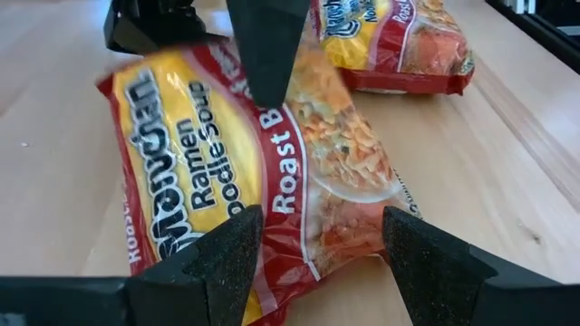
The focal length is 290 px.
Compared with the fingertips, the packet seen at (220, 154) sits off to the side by 36 millimetres to the left.
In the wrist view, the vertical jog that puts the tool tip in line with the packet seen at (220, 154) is 24 millimetres up.
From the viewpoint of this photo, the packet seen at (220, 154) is 104 millimetres away.
